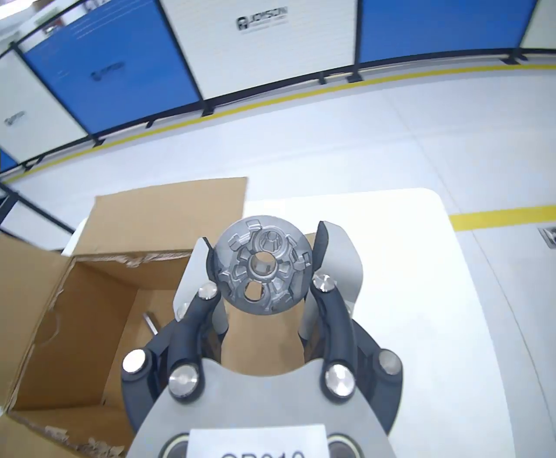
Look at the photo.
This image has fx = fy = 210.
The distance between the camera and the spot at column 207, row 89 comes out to 2.09 meters.
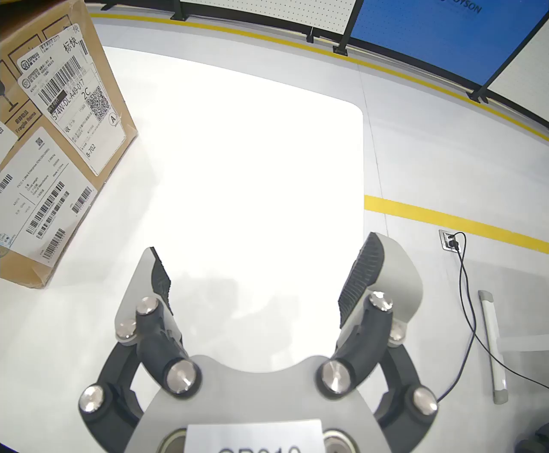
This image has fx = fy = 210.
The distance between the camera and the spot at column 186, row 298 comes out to 0.21 meters.
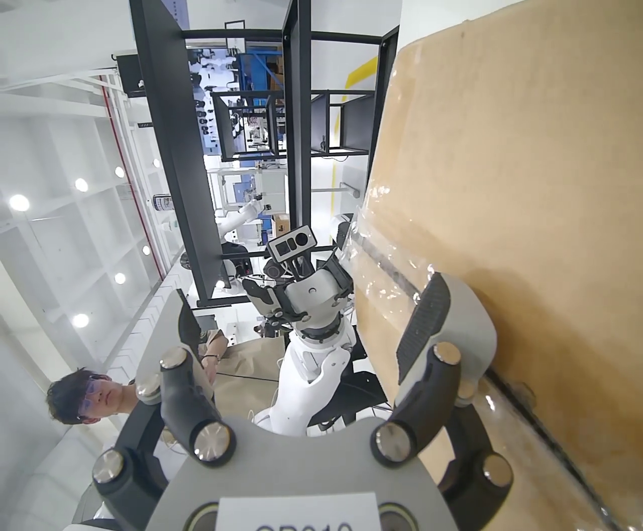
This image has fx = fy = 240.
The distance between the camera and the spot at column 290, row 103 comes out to 0.74 meters.
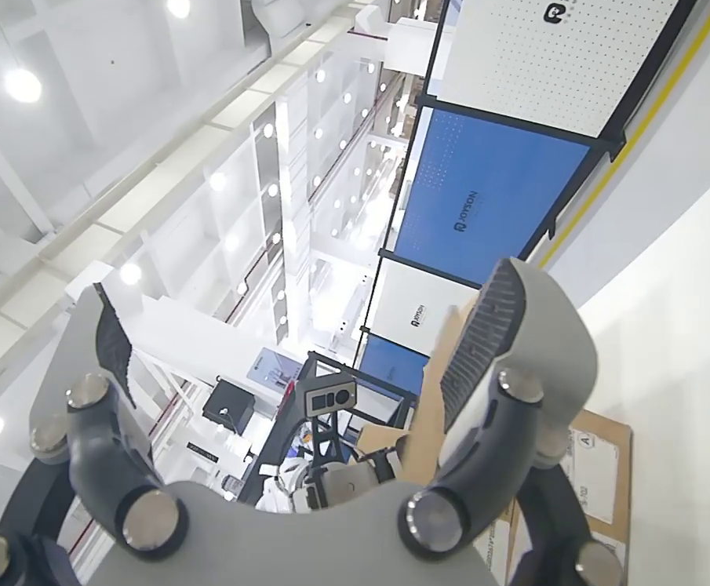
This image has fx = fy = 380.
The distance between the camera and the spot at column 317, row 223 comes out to 6.83 meters.
